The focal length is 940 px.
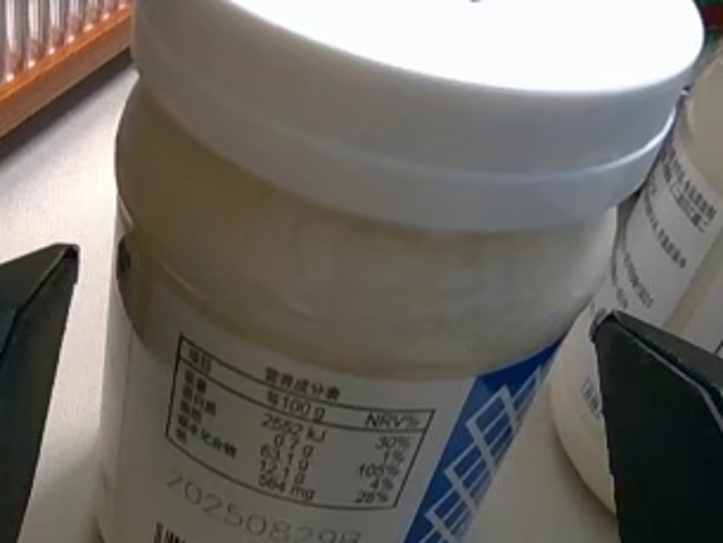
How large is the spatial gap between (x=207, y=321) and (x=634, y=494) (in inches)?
2.07

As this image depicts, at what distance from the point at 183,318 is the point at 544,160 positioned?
4.0 centimetres

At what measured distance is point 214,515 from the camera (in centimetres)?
11.1

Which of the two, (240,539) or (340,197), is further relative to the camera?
(240,539)

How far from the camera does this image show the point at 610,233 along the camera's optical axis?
0.10m

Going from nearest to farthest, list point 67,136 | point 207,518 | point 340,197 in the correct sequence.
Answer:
1. point 340,197
2. point 207,518
3. point 67,136

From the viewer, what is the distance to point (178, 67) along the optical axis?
0.08 meters

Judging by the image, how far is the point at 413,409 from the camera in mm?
98

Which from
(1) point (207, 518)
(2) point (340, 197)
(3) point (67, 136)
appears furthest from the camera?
(3) point (67, 136)

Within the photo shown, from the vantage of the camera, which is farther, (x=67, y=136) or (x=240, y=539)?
(x=67, y=136)

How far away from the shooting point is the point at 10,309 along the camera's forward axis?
9.1cm

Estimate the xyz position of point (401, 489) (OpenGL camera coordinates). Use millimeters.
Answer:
(4, -24, -107)

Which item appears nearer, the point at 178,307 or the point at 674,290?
the point at 178,307

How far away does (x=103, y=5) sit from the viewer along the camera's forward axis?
0.751ft

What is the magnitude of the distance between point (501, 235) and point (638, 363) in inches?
1.32

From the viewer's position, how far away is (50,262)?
10.5 centimetres

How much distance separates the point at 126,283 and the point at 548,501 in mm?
94

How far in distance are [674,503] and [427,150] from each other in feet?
0.15

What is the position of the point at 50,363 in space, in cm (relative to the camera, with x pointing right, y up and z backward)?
(-3.8, -1.1, -11.3)

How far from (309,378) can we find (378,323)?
0.01 metres

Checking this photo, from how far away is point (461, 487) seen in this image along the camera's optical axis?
0.371 ft

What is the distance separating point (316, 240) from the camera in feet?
0.28

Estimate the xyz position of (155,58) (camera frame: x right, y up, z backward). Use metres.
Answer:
(-0.019, 0.020, -0.085)
